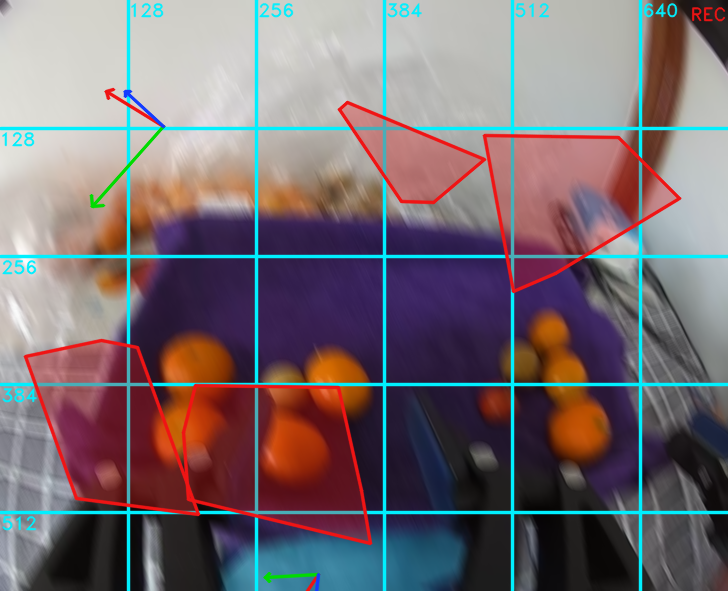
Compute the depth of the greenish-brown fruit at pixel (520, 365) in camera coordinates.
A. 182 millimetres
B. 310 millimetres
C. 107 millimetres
A
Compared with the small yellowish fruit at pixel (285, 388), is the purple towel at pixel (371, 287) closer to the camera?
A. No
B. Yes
A
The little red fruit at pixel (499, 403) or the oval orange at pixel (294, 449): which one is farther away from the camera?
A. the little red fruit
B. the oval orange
A
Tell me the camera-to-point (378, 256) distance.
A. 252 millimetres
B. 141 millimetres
A
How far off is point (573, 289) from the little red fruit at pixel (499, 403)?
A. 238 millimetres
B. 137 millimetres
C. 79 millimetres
B
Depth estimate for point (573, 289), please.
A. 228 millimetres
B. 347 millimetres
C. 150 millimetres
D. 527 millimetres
A
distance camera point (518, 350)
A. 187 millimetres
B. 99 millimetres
A
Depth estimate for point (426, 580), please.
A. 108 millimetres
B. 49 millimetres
A
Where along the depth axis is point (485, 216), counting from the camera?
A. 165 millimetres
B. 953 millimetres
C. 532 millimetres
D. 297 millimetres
D
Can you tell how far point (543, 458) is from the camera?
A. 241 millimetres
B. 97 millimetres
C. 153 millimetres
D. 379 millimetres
C
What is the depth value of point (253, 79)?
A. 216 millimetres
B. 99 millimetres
A
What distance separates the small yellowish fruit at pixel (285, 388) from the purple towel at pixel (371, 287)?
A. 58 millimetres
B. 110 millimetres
B
